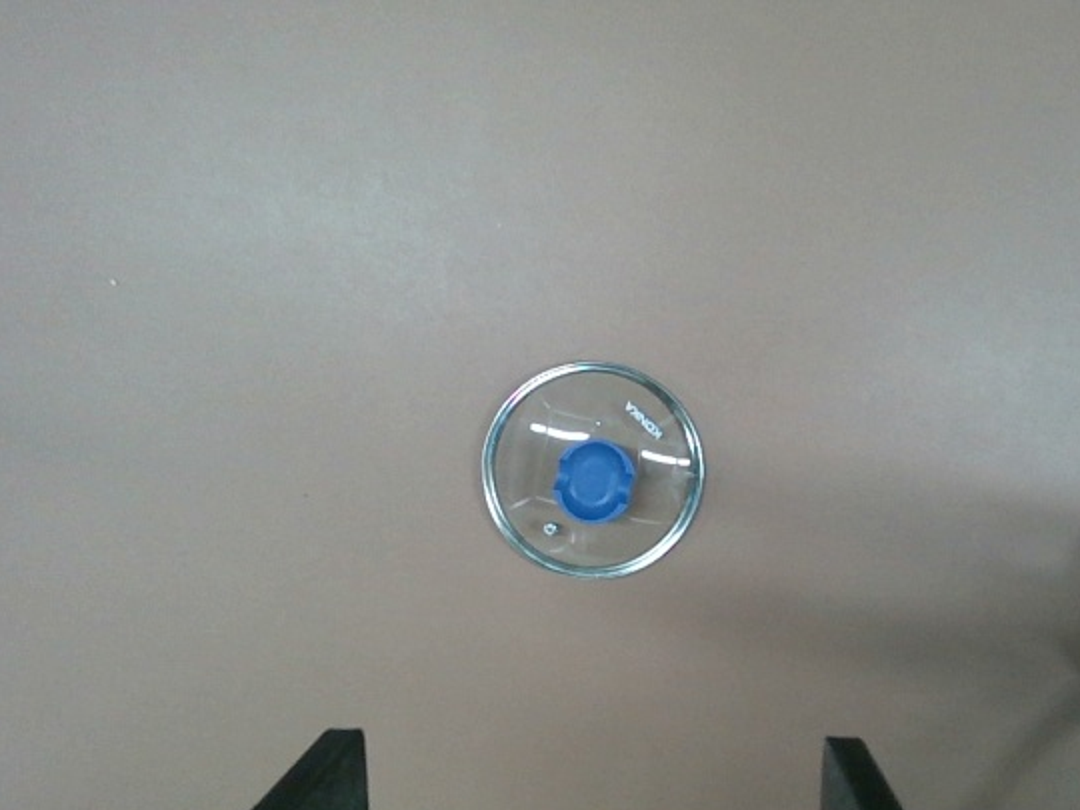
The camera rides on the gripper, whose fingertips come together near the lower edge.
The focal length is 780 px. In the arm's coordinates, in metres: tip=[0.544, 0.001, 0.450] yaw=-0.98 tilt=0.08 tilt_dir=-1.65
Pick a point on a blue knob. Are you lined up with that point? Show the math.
Blue knob: at (595, 471)
Going straight down, the gripper lands at: (595, 499)
Gap right in the image ≈ 0.000 m
Gap up in the image ≈ 0.021 m
Image right, in the arm's axes = (cos(yaw), sin(yaw)) = (cos(-0.98), sin(-0.98)) = (0.557, -0.830)
Image up, in the arm's axes = (-sin(yaw), cos(yaw)) = (0.830, 0.557)
Move = gap right × image right + gap up × image up = 0.000 × (0.557, -0.830) + 0.021 × (0.830, 0.557) = (0.017, 0.012) m
Goal = tip + move = (0.544, 0.001) + (0.017, 0.012) = (0.561, 0.013) m
Length of the move = √(0.017² + 0.012²) = 0.021 m
Lined up (within 0.02 m)? 0.021 ≥ 0.02, so no
